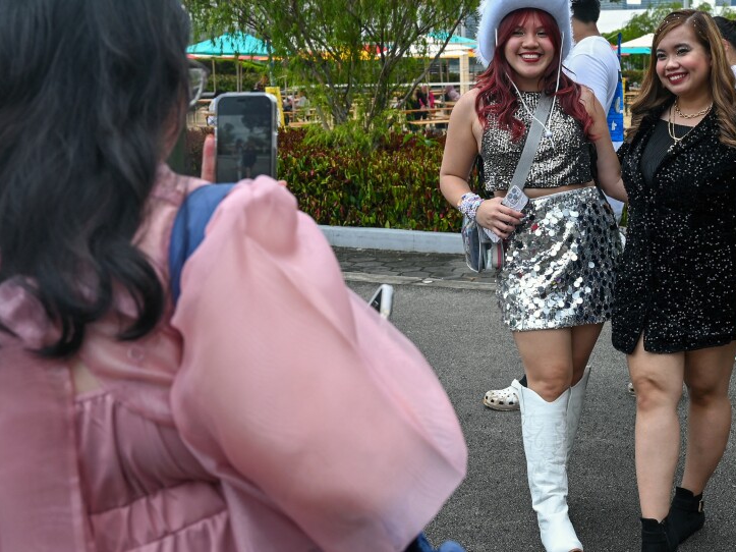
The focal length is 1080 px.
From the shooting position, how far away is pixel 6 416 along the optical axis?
133 centimetres

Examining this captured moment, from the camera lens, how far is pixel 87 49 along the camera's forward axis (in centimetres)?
133

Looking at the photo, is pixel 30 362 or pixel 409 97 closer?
pixel 30 362

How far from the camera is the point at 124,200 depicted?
51.4 inches

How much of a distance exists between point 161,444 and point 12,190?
1.17ft

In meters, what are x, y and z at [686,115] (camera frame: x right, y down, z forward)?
(1.01, -0.51, 3.40)

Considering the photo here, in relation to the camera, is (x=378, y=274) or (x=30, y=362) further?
(x=378, y=274)

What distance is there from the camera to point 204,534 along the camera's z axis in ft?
4.57

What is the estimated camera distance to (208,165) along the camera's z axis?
175 centimetres

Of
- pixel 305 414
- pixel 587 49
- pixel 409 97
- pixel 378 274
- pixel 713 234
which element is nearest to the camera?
pixel 305 414

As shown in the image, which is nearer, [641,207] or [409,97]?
[641,207]

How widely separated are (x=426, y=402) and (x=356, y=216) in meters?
8.53

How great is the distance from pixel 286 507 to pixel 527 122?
2.59m

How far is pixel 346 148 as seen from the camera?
1094cm

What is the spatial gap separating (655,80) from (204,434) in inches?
103

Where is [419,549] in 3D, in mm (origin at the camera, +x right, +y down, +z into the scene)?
(74, 392, 1545)

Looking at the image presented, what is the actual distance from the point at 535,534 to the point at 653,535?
59cm

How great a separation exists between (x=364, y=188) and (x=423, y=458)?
844 cm

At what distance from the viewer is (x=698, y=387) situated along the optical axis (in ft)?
11.5

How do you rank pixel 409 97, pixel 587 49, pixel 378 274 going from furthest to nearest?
pixel 409 97 > pixel 378 274 > pixel 587 49

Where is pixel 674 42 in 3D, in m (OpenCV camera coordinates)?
(0.96, -0.73, 3.36)

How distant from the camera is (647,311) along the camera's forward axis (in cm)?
341

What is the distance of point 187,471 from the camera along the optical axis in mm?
1372
